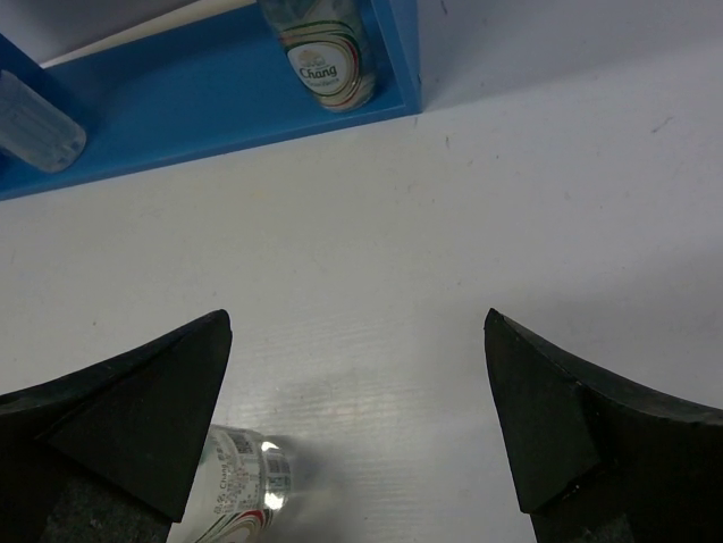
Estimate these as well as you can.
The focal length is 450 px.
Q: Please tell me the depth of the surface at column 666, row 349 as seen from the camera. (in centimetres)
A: about 24.8cm
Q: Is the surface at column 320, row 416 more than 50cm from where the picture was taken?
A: no
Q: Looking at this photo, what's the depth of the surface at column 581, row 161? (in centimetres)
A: about 30.9cm
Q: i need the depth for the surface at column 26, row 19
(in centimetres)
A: about 56.7cm
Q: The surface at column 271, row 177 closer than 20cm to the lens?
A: no
